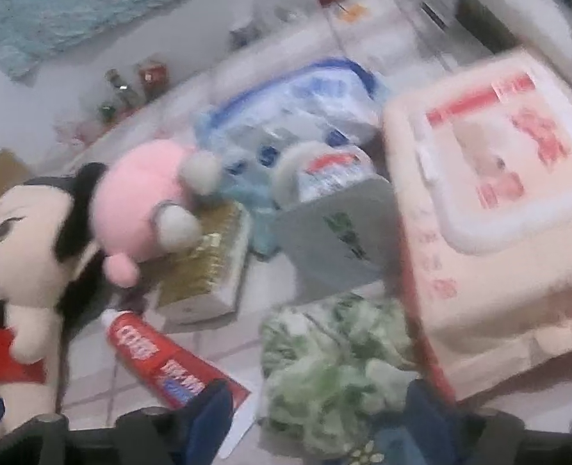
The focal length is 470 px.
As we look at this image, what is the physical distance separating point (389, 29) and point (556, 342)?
0.375 meters

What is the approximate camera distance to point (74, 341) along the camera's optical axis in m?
0.366

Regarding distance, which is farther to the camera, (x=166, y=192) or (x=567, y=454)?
(x=166, y=192)

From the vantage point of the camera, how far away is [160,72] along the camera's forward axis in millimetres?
1846

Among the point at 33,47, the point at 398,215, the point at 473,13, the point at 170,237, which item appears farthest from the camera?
the point at 33,47

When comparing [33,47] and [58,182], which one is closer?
[58,182]

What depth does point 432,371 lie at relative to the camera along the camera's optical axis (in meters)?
0.175

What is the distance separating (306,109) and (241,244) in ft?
0.320

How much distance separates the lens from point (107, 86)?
1834mm

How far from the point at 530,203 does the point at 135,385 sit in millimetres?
264

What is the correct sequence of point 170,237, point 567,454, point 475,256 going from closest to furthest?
point 567,454, point 475,256, point 170,237

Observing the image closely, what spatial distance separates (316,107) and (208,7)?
167.2 centimetres

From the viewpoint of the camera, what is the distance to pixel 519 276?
0.529 feet

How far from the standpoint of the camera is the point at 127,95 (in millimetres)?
1811

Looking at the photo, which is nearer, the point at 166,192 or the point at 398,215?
the point at 398,215

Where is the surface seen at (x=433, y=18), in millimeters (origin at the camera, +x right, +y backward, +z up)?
(128, -381, 195)

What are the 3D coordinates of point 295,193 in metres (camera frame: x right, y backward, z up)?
(0.006, -0.289, 0.024)

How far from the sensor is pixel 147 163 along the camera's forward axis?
1.107ft

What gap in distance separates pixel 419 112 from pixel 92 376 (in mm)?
291

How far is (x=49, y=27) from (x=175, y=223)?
72.21 inches

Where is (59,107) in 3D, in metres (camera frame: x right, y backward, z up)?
(-1.006, -1.893, 0.574)

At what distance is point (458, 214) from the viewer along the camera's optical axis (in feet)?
0.628

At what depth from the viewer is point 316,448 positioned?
0.583 feet
